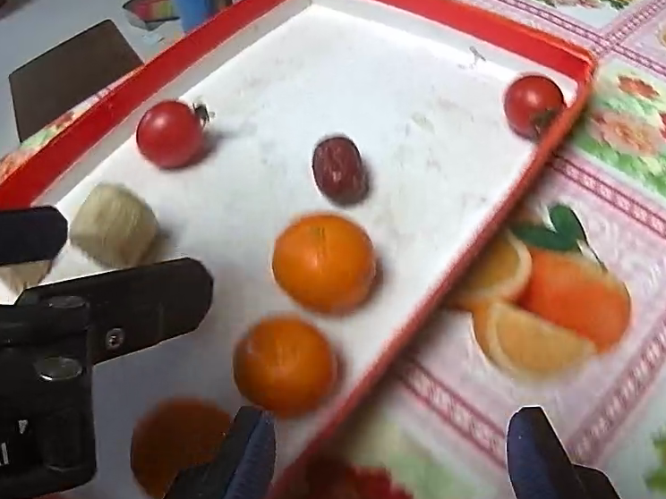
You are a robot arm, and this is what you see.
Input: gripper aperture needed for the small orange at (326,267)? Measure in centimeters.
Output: 3.6 centimeters.
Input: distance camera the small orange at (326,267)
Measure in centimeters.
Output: 18.3 centimeters.
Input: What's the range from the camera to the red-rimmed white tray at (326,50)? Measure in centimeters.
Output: 30.1 centimeters.
